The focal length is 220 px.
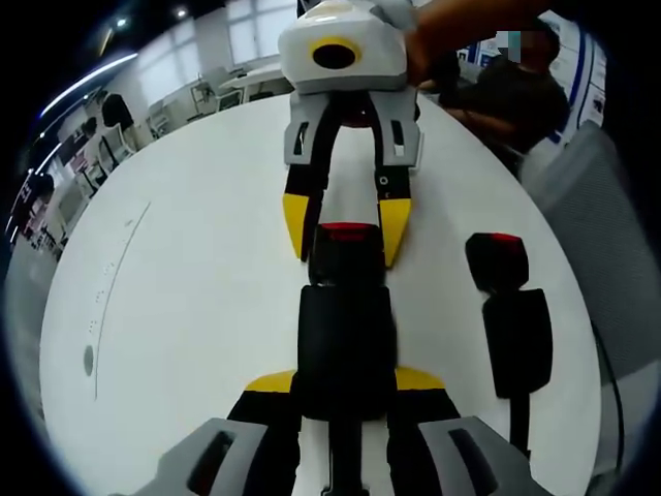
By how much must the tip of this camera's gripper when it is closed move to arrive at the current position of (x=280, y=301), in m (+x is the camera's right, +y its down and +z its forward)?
(-0.046, -0.031, 0.033)

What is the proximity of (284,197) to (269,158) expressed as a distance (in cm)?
14.8

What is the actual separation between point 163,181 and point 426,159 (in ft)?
1.344

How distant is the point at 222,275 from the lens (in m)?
0.161

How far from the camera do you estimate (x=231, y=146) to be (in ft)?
0.954

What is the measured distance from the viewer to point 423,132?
0.943 feet

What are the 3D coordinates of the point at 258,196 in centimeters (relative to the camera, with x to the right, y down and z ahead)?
(-8.5, -6.8, 21.0)

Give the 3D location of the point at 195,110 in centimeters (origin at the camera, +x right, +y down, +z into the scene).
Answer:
(-250.6, -265.0, 247.2)

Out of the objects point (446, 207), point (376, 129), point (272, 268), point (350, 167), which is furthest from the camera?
point (350, 167)

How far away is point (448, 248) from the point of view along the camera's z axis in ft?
0.550

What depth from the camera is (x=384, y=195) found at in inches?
5.31

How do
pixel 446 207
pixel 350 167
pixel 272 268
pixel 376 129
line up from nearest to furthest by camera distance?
pixel 376 129 < pixel 272 268 < pixel 446 207 < pixel 350 167

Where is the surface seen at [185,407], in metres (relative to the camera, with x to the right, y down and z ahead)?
(-0.114, 0.106, 0.103)

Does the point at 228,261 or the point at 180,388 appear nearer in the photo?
the point at 180,388

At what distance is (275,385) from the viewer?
0.084 metres

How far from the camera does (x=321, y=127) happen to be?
0.452ft

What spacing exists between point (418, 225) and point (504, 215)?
11.6 centimetres

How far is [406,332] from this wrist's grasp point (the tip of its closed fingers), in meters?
0.046

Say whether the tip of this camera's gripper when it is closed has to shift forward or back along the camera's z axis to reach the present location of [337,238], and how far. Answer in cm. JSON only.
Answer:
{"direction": "forward", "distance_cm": 2.4}

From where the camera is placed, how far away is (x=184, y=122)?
8.167 feet

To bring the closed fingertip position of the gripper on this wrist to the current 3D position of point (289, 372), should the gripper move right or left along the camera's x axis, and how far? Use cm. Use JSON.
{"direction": "left", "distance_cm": 2.8}

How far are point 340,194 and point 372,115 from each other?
85 mm

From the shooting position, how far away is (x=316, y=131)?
13.6 centimetres

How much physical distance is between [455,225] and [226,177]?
269mm

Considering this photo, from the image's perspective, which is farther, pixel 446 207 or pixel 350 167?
pixel 350 167

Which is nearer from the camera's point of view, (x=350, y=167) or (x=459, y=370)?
(x=459, y=370)

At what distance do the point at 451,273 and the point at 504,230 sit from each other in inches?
3.71
